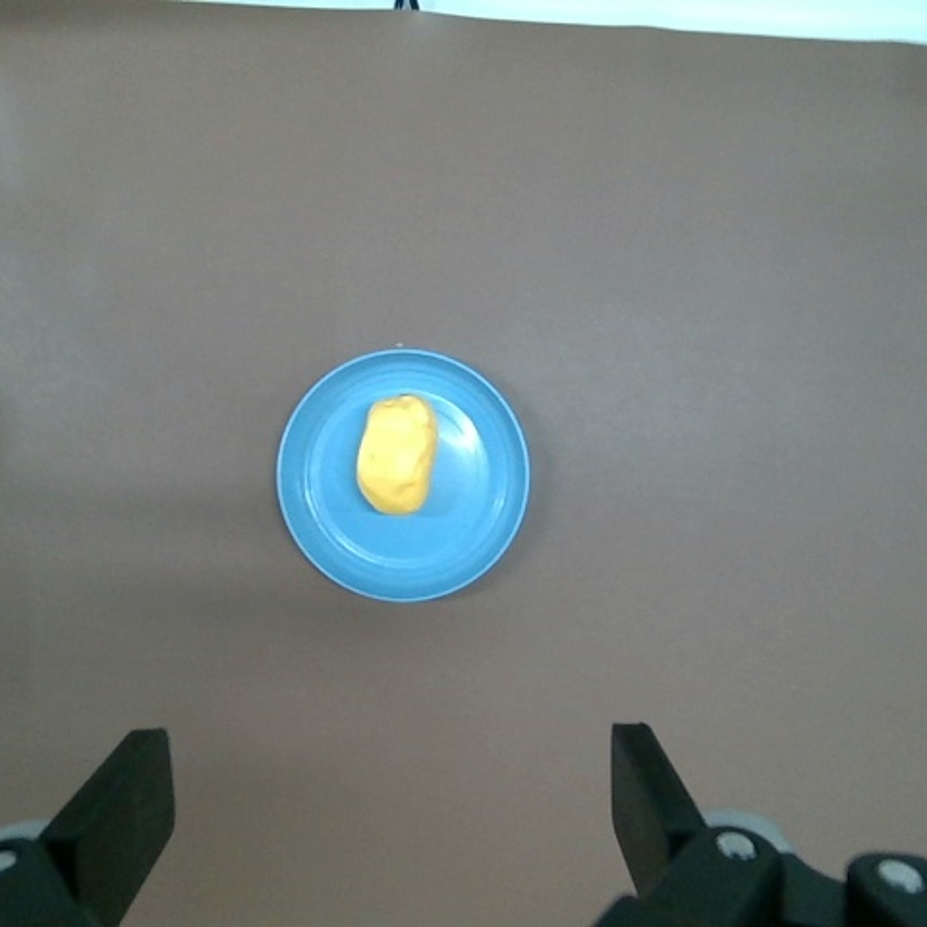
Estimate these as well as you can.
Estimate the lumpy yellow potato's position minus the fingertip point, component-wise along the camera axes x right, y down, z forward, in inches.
(-0.7, -3.3, 15.3)
